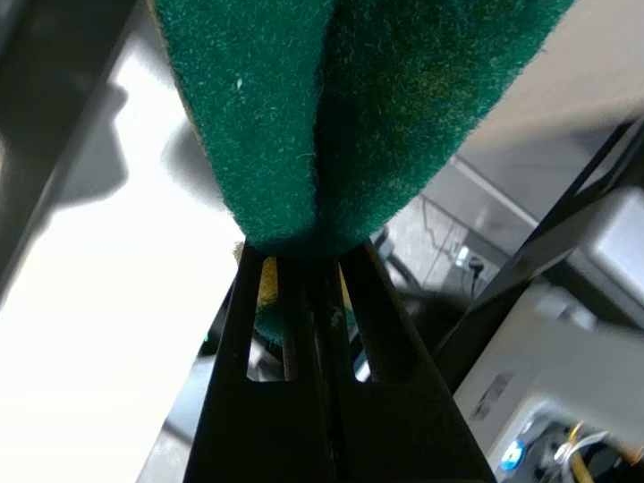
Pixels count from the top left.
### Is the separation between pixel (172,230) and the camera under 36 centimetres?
Yes

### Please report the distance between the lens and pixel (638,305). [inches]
~15.5 inches

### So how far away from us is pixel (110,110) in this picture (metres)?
~0.242 metres

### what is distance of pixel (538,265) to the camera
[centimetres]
~40.3 centimetres

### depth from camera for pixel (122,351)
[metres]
~0.273 metres

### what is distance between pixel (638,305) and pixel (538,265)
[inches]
~2.5 inches

